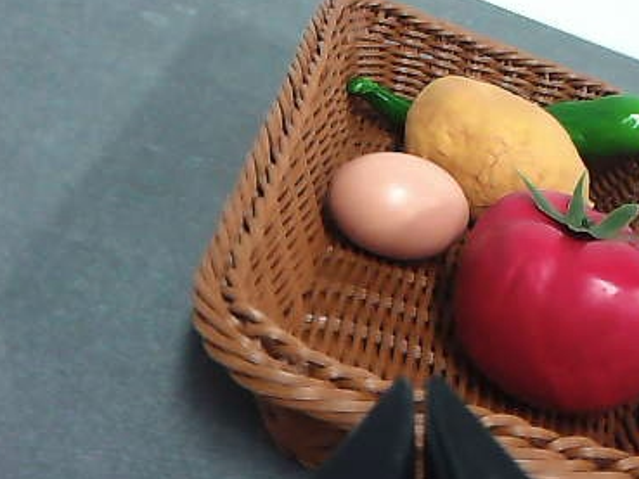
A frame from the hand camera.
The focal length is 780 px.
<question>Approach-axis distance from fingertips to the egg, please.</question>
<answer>7.3 inches</answer>
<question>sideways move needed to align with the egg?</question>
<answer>0.4 inches to the left</answer>
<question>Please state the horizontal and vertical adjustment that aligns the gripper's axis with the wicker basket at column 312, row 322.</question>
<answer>1.6 inches to the left, 2.6 inches down</answer>
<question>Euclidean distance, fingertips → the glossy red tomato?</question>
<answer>5.4 inches</answer>
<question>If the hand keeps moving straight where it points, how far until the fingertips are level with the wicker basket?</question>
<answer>5.8 inches</answer>
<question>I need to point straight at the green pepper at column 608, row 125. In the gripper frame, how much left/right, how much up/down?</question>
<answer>3.7 inches to the right, 1.1 inches down</answer>
